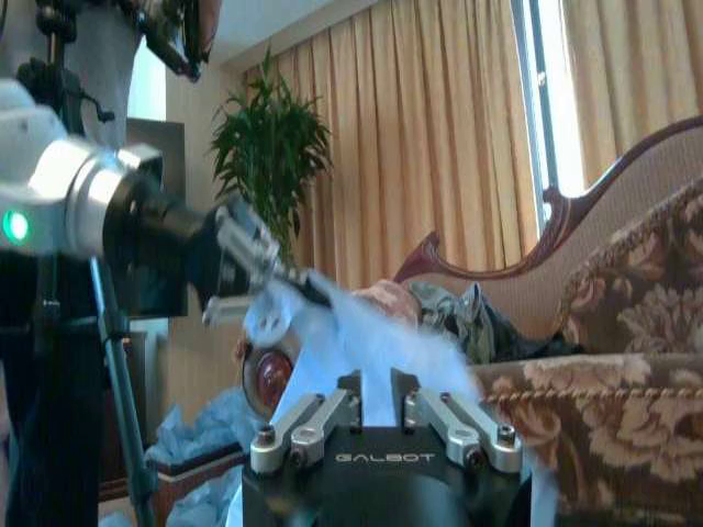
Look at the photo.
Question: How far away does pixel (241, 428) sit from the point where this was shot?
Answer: ~1.60 metres

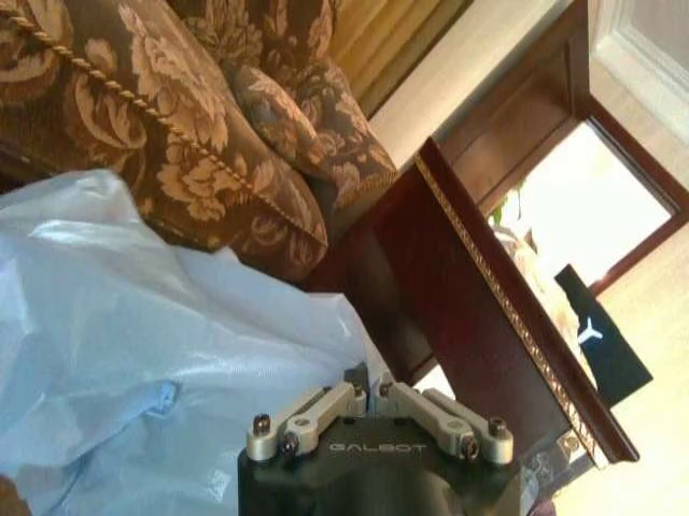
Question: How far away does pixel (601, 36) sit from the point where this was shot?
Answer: ~2.85 metres

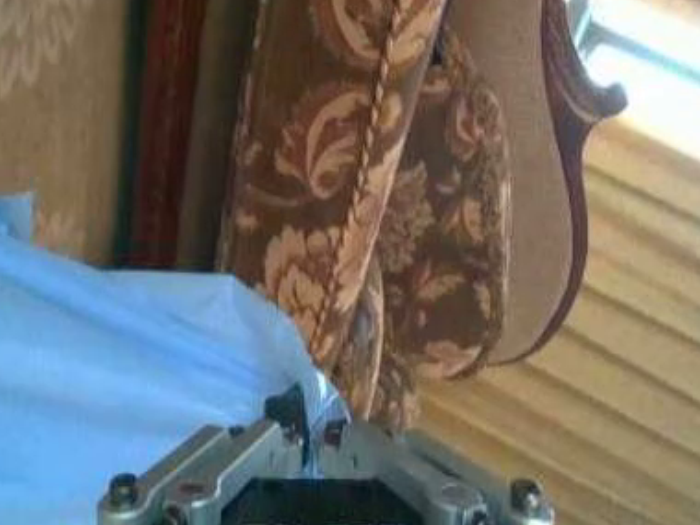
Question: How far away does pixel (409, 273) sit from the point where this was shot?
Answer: ~1.65 metres

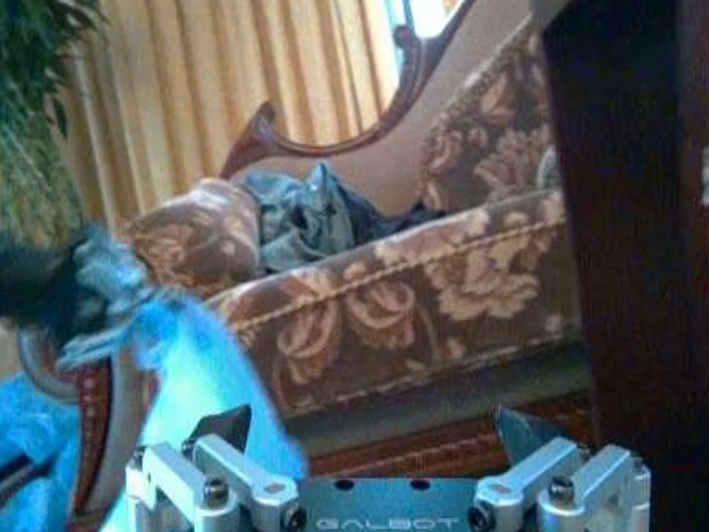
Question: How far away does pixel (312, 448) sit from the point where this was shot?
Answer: ~1.14 metres

